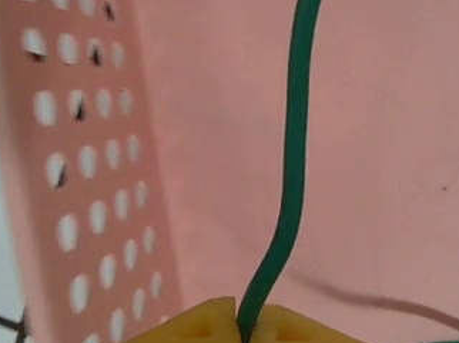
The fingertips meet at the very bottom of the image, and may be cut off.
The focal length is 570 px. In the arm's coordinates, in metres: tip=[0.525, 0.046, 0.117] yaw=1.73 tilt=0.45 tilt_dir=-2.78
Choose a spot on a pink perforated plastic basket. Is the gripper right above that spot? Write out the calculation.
Pink perforated plastic basket: at (69, 138)
Spot straight below the gripper: (272, 221)
Error right in the picture ≈ -0.050 m
Error up in the picture ≈ 0.030 m
Picture right, in the arm's axes = (cos(yaw), sin(yaw)) = (cos(1.73), sin(1.73)) = (-0.159, 0.987)
Picture up, in the arm's axes = (-sin(yaw), cos(yaw)) = (-0.987, -0.159)
Move = error right × picture right + error up × picture up = -0.050 × (-0.159, 0.987) + 0.030 × (-0.987, -0.159) = (-0.022, -0.054) m
Goal = tip + move = (0.525, 0.046) + (-0.022, -0.054) = (0.503, -0.008) m
Length of the move = √((-0.022)² + (-0.054)²) = 0.058 m
Lined up (within 0.02 m)? 0.058 ≥ 0.02, so no
